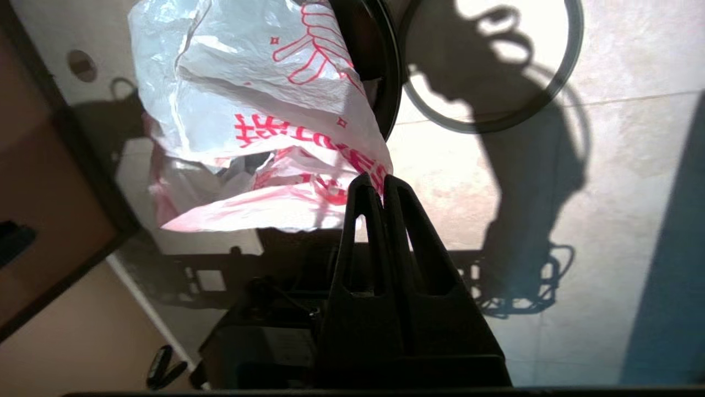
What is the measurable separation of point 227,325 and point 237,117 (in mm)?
468

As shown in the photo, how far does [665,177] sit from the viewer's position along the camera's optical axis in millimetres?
565

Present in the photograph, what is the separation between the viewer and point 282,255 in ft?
2.685

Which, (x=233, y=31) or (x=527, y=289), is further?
(x=527, y=289)

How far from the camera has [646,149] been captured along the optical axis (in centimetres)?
55.0

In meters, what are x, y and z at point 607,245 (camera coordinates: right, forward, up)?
(0.469, 0.645, -0.085)

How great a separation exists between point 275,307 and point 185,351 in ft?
2.339

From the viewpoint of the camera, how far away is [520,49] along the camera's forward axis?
0.515 meters

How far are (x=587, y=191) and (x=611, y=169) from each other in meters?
0.049

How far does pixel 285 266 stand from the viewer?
83.2 cm

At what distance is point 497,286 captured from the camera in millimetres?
743

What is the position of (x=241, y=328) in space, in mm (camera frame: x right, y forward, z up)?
(-181, 579, -211)

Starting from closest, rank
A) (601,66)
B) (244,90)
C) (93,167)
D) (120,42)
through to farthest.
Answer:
(244,90), (601,66), (120,42), (93,167)

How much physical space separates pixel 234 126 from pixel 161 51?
5.21 inches

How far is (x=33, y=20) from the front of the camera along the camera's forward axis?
64.0 centimetres

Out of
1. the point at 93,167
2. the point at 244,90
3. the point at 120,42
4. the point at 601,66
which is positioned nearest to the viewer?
the point at 244,90

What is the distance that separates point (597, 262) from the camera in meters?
0.666

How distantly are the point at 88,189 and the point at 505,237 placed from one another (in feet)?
2.883

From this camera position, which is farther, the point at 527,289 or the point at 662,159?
the point at 527,289

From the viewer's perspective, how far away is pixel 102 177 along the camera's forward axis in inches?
31.43

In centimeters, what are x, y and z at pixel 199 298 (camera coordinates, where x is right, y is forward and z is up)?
(-41.6, 96.1, -26.7)

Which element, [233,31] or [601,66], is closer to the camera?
[233,31]

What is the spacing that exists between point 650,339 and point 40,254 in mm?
1233
